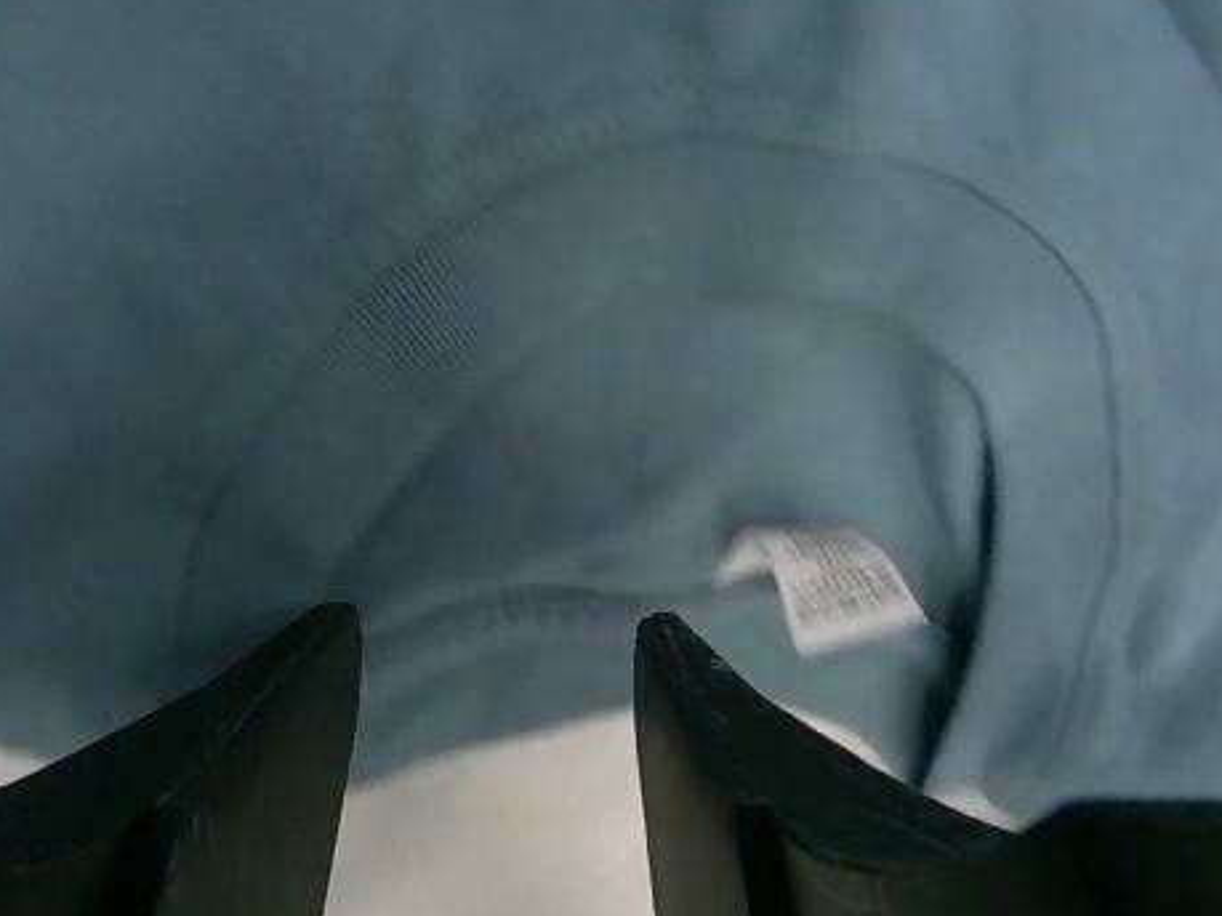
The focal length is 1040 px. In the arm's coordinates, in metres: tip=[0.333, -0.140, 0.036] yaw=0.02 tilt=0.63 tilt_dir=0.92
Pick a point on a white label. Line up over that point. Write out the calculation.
White label: pixel (821, 597)
Going straight down, the gripper lands at: (456, 592)
Offset right in the picture ≈ 0.058 m
Offset up in the picture ≈ -0.005 m
Picture right, in the arm's axes = (cos(yaw), sin(yaw)) = (cos(0.02), sin(0.02)) = (1.000, 0.020)
Picture up, in the arm's axes = (-sin(yaw), cos(yaw)) = (-0.020, 1.000)
Move = offset right · picture right + offset up · picture up = 0.058 · (1.000, 0.020) + (-0.005) · (-0.020, 1.000) = (0.058, -0.004) m
Target = tip + move = (0.333, -0.140) + (0.058, -0.004) = (0.391, -0.144) m
Length of the move = √(0.058² + (-0.004)²) = 0.058 m
Lined up before the move (within 0.02 m)? 0.058 ≥ 0.02, so no
